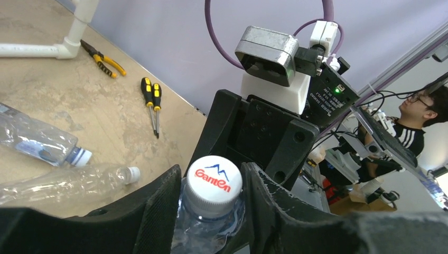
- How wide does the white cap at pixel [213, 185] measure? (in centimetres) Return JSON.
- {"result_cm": 2.9}
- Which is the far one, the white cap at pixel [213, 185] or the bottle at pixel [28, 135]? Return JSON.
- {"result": "bottle"}
